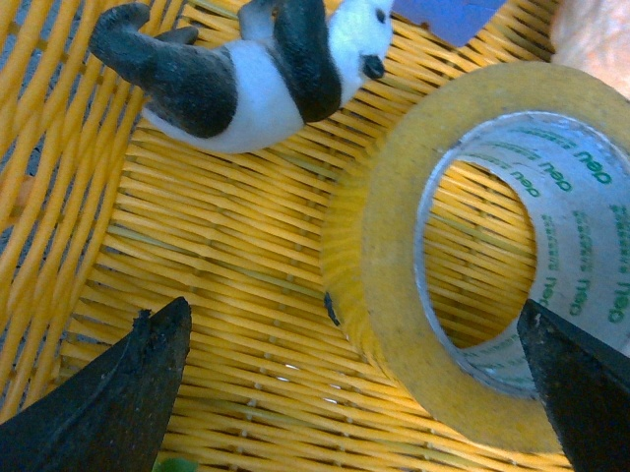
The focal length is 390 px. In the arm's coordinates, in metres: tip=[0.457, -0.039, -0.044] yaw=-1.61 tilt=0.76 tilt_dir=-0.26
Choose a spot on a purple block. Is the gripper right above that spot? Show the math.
Purple block: at (454, 20)
Going straight down, the gripper lands at: (354, 313)
Error right in the picture ≈ 0.044 m
Error up in the picture ≈ 0.110 m
Picture right, in the arm's axes = (cos(yaw), sin(yaw)) = (cos(-1.61), sin(-1.61)) = (-0.039, -0.999)
Picture up, in the arm's axes = (-sin(yaw), cos(yaw)) = (0.999, -0.039)
Move = error right × picture right + error up × picture up = 0.044 × (-0.039, -0.999) + 0.110 × (0.999, -0.039) = (0.108, -0.048) m
New position = tip + move = (0.457, -0.039) + (0.108, -0.048) = (0.565, -0.087) m
Length of the move = √(0.108² + (-0.048)²) = 0.118 m
Lined up (within 0.02 m)? 0.118 ≥ 0.02, so no
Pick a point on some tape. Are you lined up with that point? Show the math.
Tape: at (543, 125)
Going straight down, the gripper lands at: (354, 313)
Error right in the picture ≈ 0.054 m
Error up in the picture ≈ 0.054 m
Picture right, in the arm's axes = (cos(yaw), sin(yaw)) = (cos(-1.61), sin(-1.61)) = (-0.039, -0.999)
Picture up, in the arm's axes = (-sin(yaw), cos(yaw)) = (0.999, -0.039)
Move = error right × picture right + error up × picture up = 0.054 × (-0.039, -0.999) + 0.054 × (0.999, -0.039) = (0.052, -0.056) m
New position = tip + move = (0.457, -0.039) + (0.052, -0.056) = (0.509, -0.095) m
Length of the move = √(0.052² + (-0.056)²) = 0.076 m
Lined up (within 0.02 m)? 0.076 ≥ 0.02, so no
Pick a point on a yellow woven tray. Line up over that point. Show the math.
Yellow woven tray: at (123, 225)
Going straight down, the gripper lands at: (354, 313)
Error right in the picture ≈ -0.067 m
Error up in the picture ≈ 0.027 m
Picture right, in the arm's axes = (cos(yaw), sin(yaw)) = (cos(-1.61), sin(-1.61)) = (-0.039, -0.999)
Picture up, in the arm's axes = (-sin(yaw), cos(yaw)) = (0.999, -0.039)
Move = error right × picture right + error up × picture up = -0.067 × (-0.039, -0.999) + 0.027 × (0.999, -0.039) = (0.030, 0.066) m
New position = tip + move = (0.457, -0.039) + (0.030, 0.066) = (0.487, 0.027) m
Length of the move = √(0.030² + 0.066²) = 0.072 m
Lined up already (within 0.02 m)? 0.072 ≥ 0.02, so no
